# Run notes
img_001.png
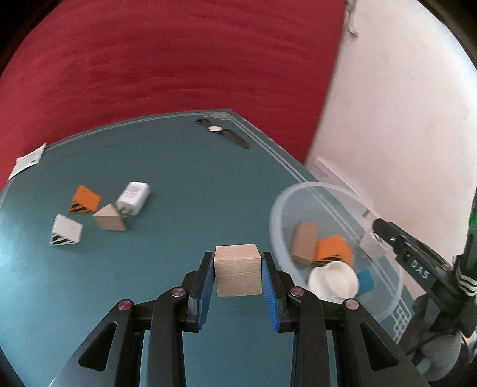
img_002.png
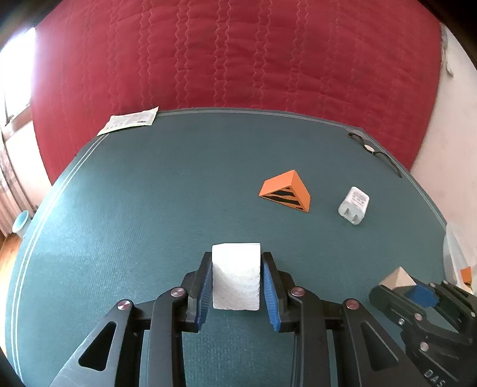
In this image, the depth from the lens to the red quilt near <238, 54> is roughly 33.7 cm.
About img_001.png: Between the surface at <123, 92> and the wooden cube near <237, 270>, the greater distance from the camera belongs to the surface at <123, 92>.
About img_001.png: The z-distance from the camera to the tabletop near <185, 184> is 27.1 cm.
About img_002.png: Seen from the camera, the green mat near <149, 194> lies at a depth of 19.1 cm.
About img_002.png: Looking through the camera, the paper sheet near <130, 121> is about 33.8 cm away.
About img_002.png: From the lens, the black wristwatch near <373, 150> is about 34.3 cm away.
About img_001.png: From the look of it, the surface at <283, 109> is 67.3 cm from the camera.
